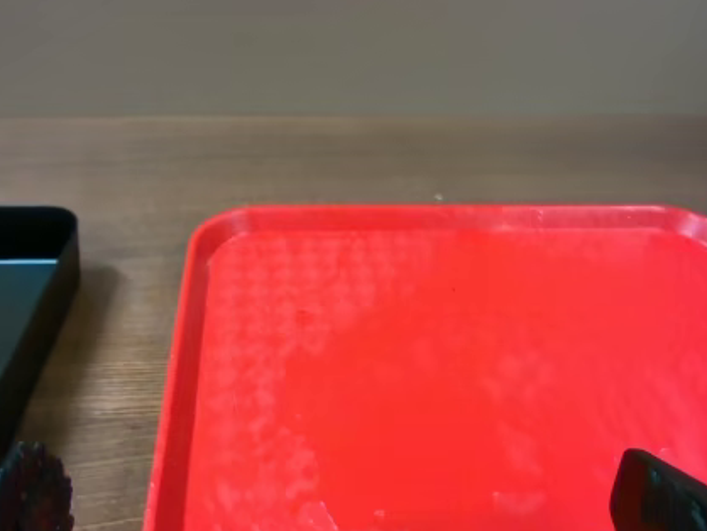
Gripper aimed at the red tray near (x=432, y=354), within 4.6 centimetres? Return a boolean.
False
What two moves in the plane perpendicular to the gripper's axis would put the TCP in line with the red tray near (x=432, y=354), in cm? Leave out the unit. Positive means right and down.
(5.3, 10.1)
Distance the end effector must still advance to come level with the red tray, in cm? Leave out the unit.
19.6
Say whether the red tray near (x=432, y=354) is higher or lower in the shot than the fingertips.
Higher
